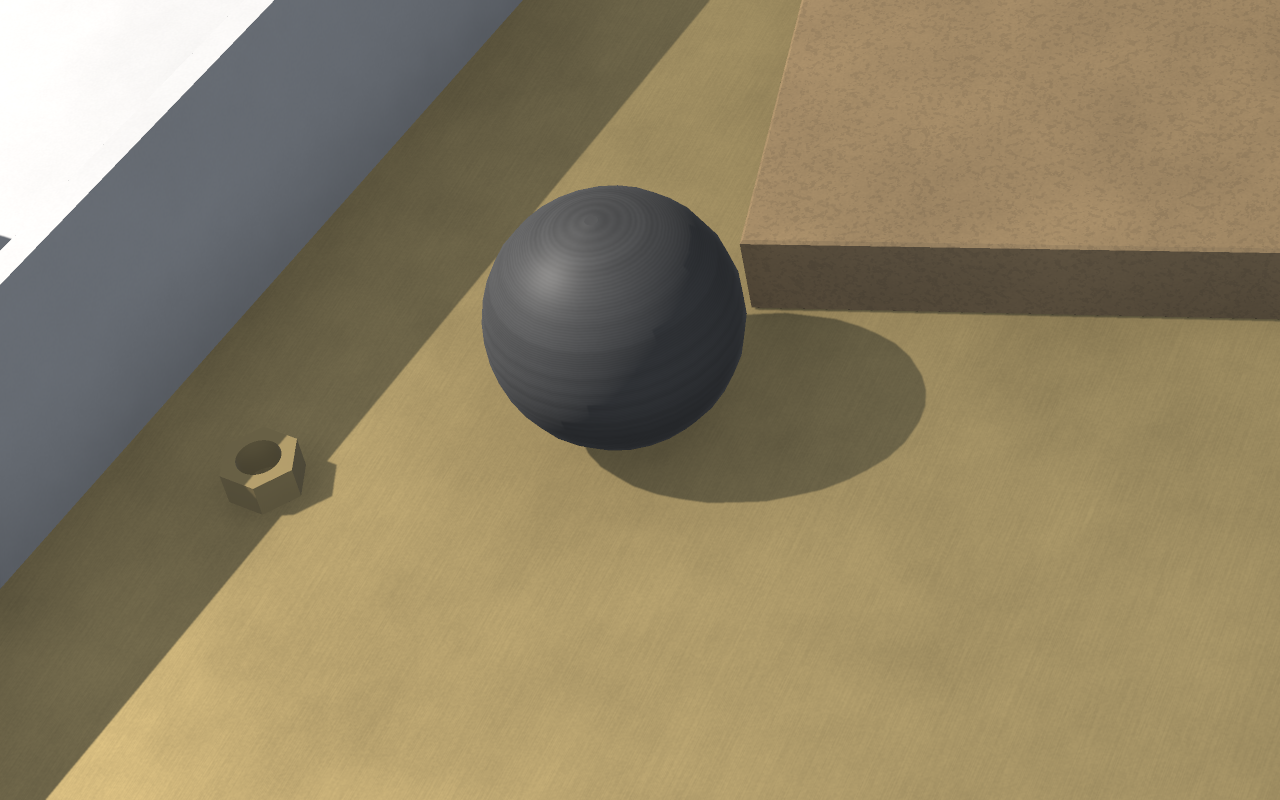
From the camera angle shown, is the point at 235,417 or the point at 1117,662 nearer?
the point at 1117,662

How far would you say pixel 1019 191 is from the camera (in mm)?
784

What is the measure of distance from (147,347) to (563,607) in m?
0.144

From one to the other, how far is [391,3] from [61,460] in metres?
0.168

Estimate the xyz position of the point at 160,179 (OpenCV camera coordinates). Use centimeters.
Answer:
(-12.5, -5.8, 78.9)

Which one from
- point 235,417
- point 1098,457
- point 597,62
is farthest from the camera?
point 597,62

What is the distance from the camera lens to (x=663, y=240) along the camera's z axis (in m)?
0.738

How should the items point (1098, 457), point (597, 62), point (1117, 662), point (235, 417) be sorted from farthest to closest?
point (597, 62)
point (235, 417)
point (1098, 457)
point (1117, 662)

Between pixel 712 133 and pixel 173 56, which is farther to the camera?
pixel 173 56

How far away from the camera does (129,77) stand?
0.917 meters

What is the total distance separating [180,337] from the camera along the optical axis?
815 millimetres

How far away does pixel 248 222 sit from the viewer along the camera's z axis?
2.715ft

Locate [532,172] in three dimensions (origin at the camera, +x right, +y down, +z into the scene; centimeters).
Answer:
(-3.1, -6.5, 86.0)

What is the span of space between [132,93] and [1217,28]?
323 millimetres

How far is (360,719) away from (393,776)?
0.067ft

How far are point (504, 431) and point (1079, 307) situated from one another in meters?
0.153

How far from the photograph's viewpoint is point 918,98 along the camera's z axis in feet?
2.680

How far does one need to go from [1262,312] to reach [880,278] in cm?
9.8

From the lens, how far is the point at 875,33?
83.9 cm

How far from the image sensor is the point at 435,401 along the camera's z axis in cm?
80.1

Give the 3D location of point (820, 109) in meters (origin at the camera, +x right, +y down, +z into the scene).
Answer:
(0.049, -0.079, 0.820)

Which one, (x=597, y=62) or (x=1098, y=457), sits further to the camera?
(x=597, y=62)

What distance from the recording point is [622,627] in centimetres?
73.4
